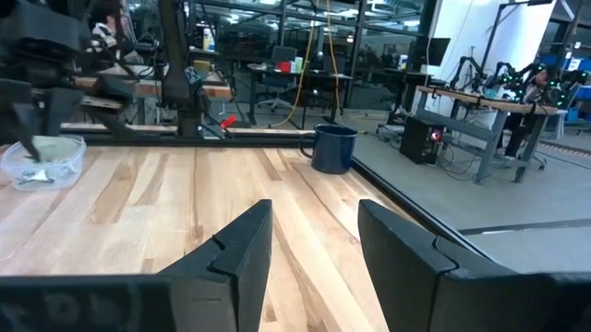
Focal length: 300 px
camera to the surface at (x=467, y=111) distance pls
Use inches. Number only.
135
Need depth of the surface at (x=35, y=206) from the camera. Use inches. Number only.
17
Who is nearer to the camera, the surface at (x=417, y=107) or the surface at (x=163, y=95)?
surface at (x=163, y=95)
Along the camera's viewing axis, how much farther is the surface at (x=491, y=85) than the surface at (x=33, y=170), in inches? Number only.
110
